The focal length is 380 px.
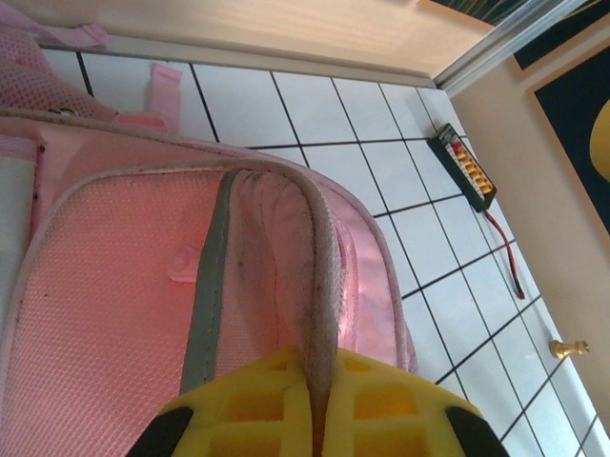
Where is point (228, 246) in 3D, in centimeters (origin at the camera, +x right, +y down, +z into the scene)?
(-2.7, 0.6, 13.5)

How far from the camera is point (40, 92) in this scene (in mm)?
254

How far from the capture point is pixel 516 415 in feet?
1.571

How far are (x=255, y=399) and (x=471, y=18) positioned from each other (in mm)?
676

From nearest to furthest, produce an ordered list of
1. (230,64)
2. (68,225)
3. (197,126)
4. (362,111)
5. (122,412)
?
(122,412) < (68,225) < (197,126) < (230,64) < (362,111)

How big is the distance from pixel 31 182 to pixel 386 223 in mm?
359

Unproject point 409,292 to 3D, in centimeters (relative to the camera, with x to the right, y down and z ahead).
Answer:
(12.5, 7.3, 44.4)

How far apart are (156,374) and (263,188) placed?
0.354 ft

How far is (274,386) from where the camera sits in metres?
0.071

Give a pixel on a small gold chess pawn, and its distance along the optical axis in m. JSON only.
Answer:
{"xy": [569, 348], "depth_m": 0.570}

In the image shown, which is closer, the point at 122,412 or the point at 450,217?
the point at 122,412

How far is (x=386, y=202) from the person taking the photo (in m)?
0.478

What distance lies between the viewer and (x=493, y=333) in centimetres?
51.3

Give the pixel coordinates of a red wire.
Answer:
[511,258]

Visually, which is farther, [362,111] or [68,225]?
[362,111]

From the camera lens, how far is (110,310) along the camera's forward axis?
0.596 ft

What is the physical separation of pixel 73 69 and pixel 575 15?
2.295ft

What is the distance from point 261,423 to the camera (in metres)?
0.059

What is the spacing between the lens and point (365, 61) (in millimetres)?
568
